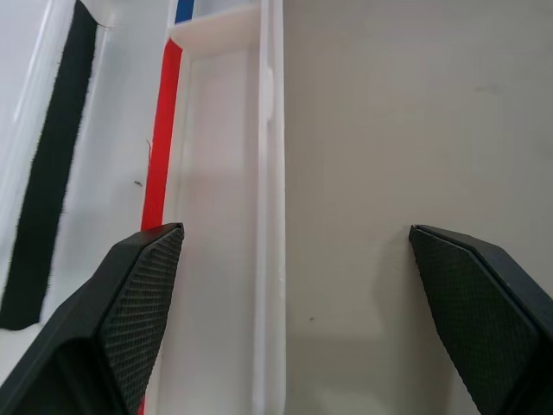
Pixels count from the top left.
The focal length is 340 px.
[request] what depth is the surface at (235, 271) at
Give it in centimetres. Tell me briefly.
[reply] From where the picture was taken, the surface at (235, 271) is about 10.4cm away.
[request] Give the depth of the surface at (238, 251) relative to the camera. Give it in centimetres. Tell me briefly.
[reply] In camera coordinates, the surface at (238, 251) has a depth of 10.6cm.
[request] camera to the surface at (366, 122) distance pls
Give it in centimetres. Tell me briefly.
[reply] The surface at (366, 122) lies at roughly 11.2cm from the camera.
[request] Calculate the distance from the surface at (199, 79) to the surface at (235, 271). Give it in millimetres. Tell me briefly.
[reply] The real-world distance between the surface at (199, 79) and the surface at (235, 271) is approximately 77mm.
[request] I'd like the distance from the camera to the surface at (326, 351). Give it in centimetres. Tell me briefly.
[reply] The estimated depth of the surface at (326, 351) from the camera is 9.5cm.
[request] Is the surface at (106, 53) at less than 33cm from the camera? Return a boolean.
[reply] true
